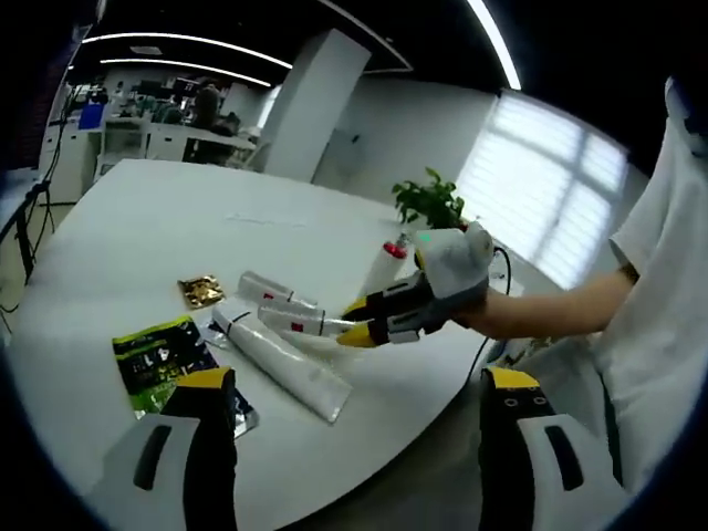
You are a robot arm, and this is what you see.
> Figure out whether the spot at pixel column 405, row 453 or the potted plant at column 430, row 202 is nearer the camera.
The spot at pixel column 405, row 453
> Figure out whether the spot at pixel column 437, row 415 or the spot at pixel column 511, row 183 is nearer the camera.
The spot at pixel column 437, row 415
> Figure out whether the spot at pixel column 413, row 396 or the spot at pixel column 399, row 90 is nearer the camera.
The spot at pixel column 413, row 396
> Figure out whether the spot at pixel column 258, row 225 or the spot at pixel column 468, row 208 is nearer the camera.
The spot at pixel column 258, row 225
